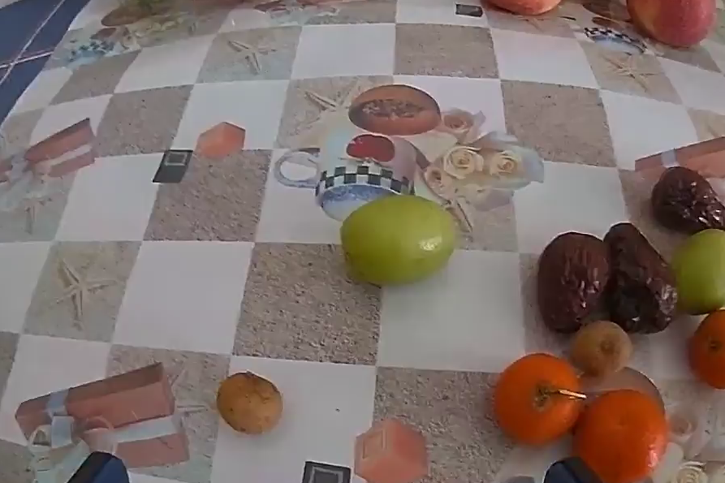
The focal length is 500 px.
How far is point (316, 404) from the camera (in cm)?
21.4
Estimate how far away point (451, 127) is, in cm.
27.0
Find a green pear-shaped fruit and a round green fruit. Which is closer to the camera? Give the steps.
Green pear-shaped fruit: at (397, 239), depth: about 20.7 cm
Round green fruit: at (709, 264), depth: about 18.5 cm
Compare the depths: 18.5 < 20.7
Closer to the camera: round green fruit
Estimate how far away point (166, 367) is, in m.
0.23
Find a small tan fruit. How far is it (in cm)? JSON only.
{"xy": [600, 348], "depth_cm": 18.8}
